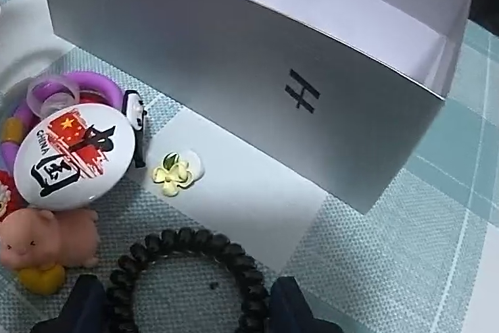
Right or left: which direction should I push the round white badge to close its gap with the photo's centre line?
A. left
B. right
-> B. right
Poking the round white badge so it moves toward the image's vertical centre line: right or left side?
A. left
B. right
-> A. left
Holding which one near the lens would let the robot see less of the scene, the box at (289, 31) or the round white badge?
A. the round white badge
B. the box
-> B. the box
